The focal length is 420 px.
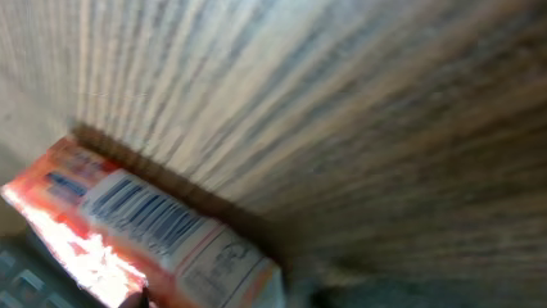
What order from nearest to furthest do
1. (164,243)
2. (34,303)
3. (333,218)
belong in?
(333,218) < (164,243) < (34,303)

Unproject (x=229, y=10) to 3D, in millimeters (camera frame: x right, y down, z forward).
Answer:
(-5, -16, 47)

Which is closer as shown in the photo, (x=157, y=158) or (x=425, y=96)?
(x=425, y=96)

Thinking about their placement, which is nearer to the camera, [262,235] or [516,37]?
[516,37]

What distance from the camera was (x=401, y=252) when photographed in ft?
0.21

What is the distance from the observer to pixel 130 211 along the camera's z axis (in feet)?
0.30

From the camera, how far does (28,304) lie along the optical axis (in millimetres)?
318

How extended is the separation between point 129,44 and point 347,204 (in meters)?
0.04

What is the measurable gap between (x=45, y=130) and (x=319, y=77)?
0.12 m

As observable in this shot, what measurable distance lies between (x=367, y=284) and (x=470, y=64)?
5.1cm

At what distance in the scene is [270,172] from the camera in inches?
2.67

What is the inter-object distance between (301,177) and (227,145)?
0.01 metres

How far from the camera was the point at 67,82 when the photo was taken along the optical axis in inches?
3.55

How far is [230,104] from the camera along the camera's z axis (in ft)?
0.20

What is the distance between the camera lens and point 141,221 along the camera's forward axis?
0.09 m

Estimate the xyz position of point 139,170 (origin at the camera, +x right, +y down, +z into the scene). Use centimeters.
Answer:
(-3.5, 0.4, 10.4)

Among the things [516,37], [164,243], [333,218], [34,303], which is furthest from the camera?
[34,303]

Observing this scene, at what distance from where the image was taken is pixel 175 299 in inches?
3.23

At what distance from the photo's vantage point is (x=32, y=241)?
33.7cm

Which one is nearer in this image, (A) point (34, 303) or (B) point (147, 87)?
(B) point (147, 87)

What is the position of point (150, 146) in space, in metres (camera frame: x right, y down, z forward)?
(-0.027, -0.002, 0.089)

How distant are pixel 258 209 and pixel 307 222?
11 millimetres

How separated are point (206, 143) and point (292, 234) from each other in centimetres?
2.4
